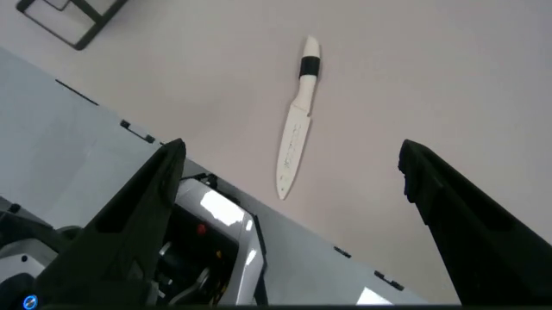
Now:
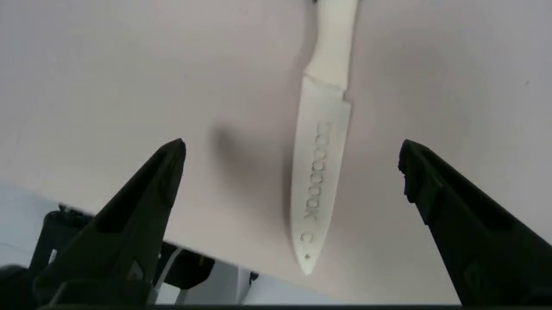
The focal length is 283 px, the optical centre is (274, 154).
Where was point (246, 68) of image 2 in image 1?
[268, 98]
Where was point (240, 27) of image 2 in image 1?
[268, 83]
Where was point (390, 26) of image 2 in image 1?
[329, 90]
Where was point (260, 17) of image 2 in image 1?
[277, 81]
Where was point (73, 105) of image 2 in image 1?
[195, 103]
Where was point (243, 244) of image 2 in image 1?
[251, 178]
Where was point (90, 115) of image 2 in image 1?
[200, 107]
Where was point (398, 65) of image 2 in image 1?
[332, 105]
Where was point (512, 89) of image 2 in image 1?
[384, 123]
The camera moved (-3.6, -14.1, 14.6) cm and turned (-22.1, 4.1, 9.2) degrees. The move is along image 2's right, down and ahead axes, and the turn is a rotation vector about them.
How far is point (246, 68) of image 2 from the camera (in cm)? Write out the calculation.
Same point in image 1: (268, 98)
Lens distortion: small
Corrected for the turn = (268, 98) rotated by (22.1, -4.1, -9.2) degrees = (224, -28)
Parallax in y = -28 - 68 = -96 px
Pixels from centre = -28 - 154 = -182 px
Depth = (focal length · move down - pixels from centre · move ahead) / parallax = (283 · (-14.1) - (-182) · 14.6) / (-96) = (-3990.3 - (-2657.2)) / (-96) = -1333.1 / (-96) = 13.9 cm
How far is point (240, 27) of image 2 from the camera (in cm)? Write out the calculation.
Same point in image 1: (268, 83)
Lens distortion: small
Corrected for the turn = (268, 83) rotated by (22.1, -4.1, -9.2) degrees = (221, -49)
Parallax in y = -49 - 27 = -76 px
Pixels from centre = -49 - 154 = -203 px
Depth = (focal length · move down - pixels from centre · move ahead) / parallax = (283 · (-14.1) - (-203) · 14.6) / (-76) = (-3990.3 - (-2963.8)) / (-76) = -1026.5 / (-76) = 13.5 cm
